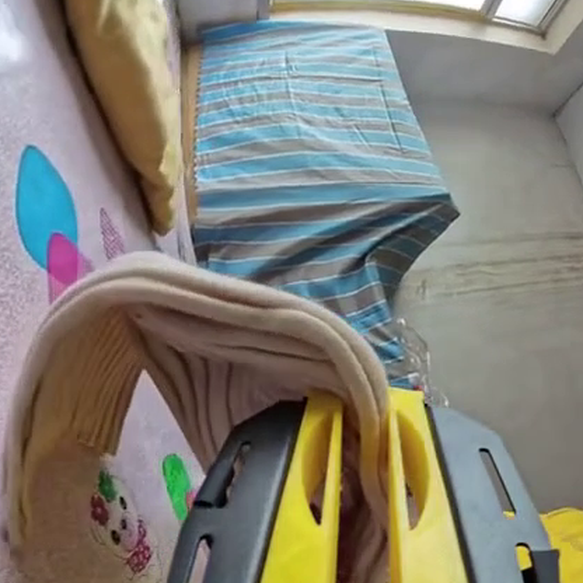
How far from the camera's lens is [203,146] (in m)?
1.734

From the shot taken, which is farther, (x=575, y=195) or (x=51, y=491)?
(x=575, y=195)

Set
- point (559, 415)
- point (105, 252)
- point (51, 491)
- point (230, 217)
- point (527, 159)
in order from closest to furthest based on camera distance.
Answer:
point (51, 491), point (105, 252), point (230, 217), point (559, 415), point (527, 159)

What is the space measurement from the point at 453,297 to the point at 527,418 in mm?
968

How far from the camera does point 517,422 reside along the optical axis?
7.260ft

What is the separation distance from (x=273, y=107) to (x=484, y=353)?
1.915m

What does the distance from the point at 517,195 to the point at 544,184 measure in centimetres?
32.7

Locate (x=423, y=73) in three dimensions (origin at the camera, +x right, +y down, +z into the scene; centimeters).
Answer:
(90.7, -168.2, 269.8)

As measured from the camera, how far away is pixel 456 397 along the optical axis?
221.5cm

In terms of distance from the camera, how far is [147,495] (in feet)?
1.638

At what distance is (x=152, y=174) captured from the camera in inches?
32.32

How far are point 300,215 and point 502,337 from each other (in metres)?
1.663

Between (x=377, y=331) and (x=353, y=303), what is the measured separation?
0.155m

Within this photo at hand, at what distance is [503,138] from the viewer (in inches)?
113.55

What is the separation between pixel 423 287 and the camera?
8.140 feet

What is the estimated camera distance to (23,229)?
14.25 inches

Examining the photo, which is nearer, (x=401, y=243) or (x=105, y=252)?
(x=105, y=252)

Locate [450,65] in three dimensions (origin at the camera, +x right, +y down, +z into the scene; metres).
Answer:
(1.085, -1.749, 2.612)

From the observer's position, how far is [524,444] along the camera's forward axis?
216.1cm

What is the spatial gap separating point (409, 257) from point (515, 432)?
4.581ft

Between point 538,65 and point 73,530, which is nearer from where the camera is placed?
point 73,530

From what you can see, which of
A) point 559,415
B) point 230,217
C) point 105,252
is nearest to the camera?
point 105,252

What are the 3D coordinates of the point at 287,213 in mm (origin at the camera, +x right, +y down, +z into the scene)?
(-19, -324, 1658)
